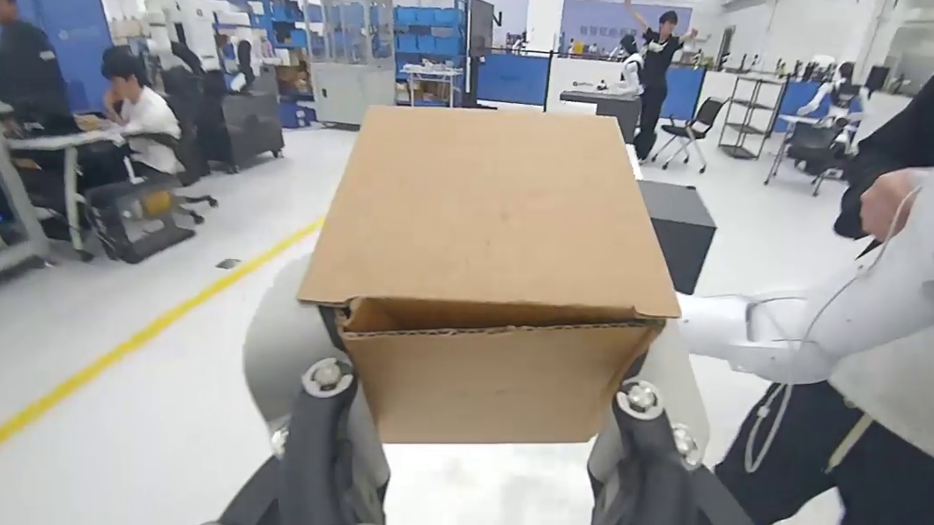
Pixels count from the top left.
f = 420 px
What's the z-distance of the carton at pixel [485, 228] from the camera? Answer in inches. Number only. 4.2
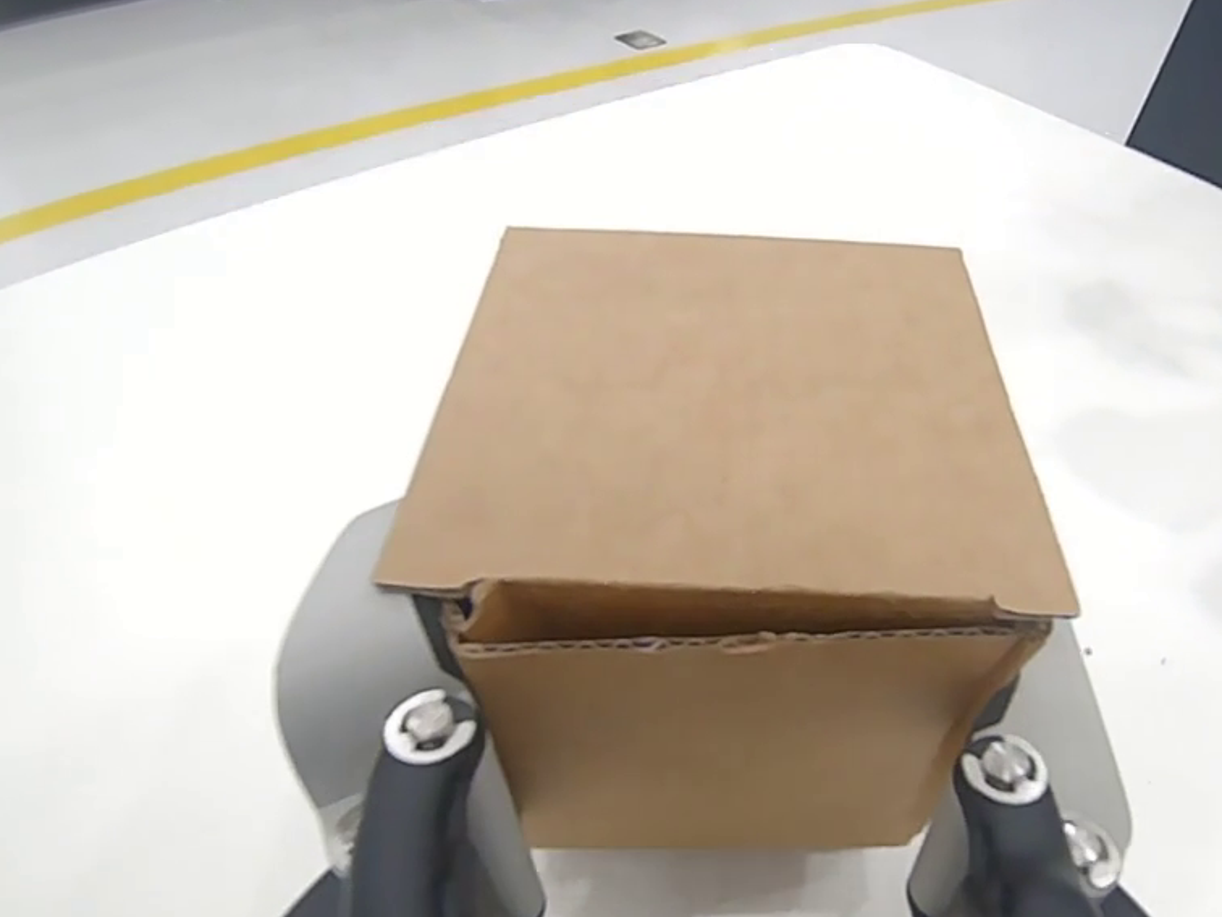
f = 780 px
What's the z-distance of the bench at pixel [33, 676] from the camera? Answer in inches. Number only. 7.0
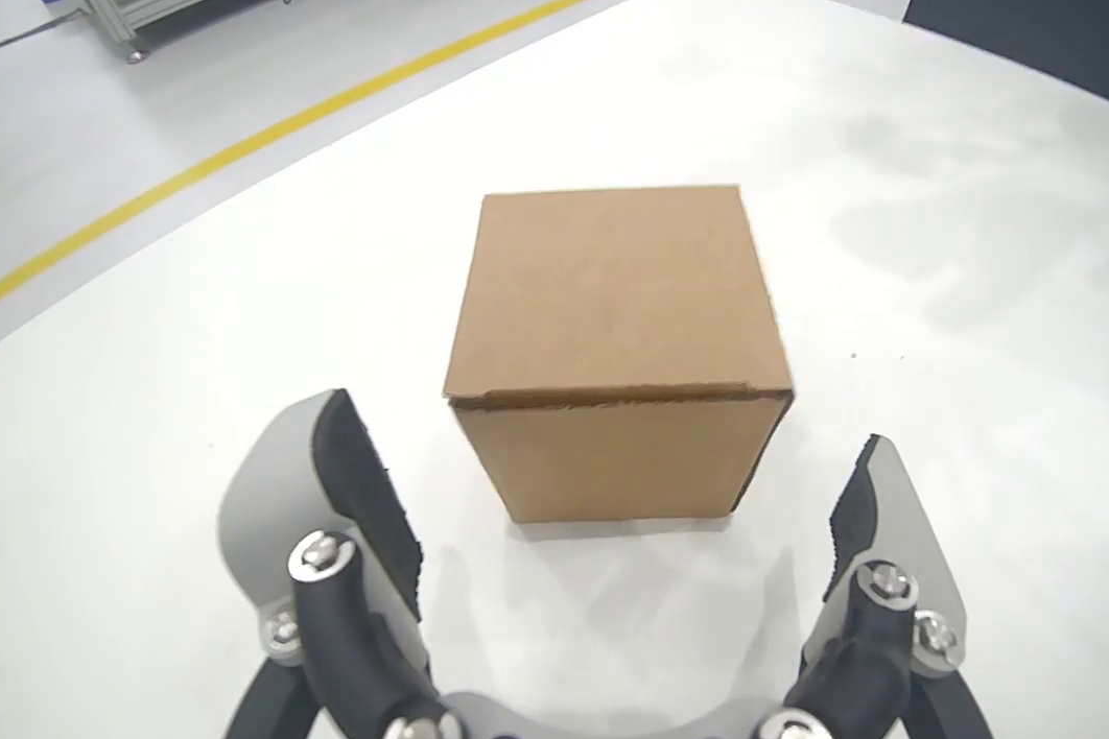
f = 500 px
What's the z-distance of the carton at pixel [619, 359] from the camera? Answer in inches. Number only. 4.8
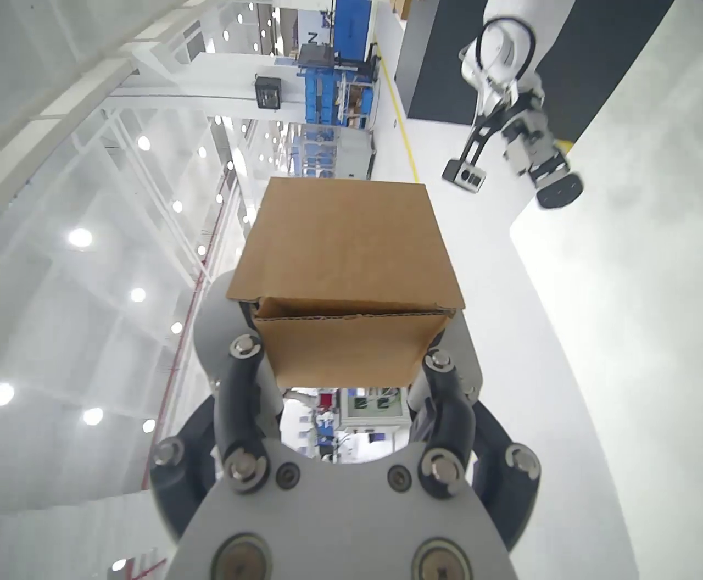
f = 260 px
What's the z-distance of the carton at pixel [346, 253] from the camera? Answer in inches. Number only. 4.1
